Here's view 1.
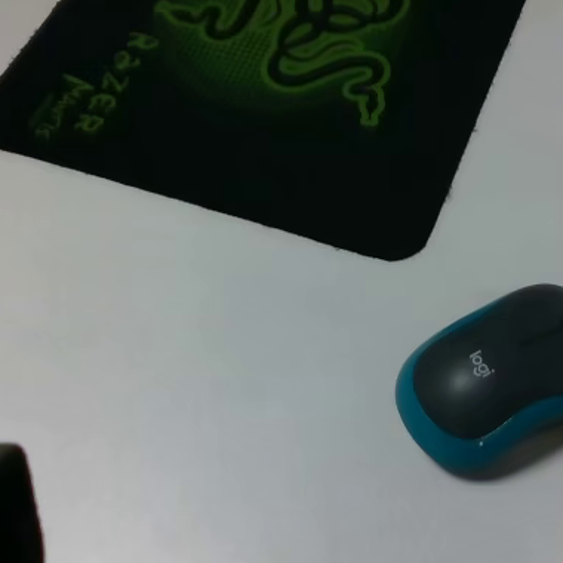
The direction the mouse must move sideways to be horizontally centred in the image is left.
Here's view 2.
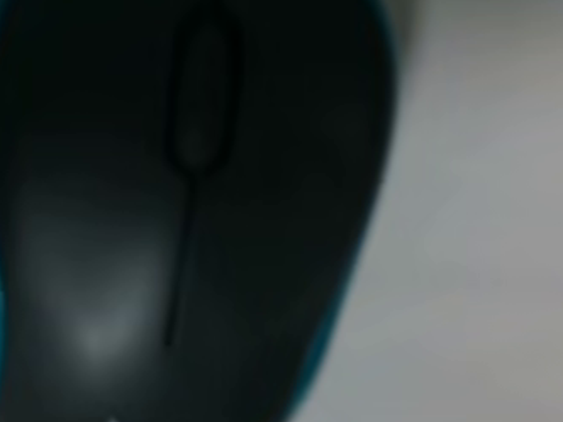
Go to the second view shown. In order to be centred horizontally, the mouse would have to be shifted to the right.
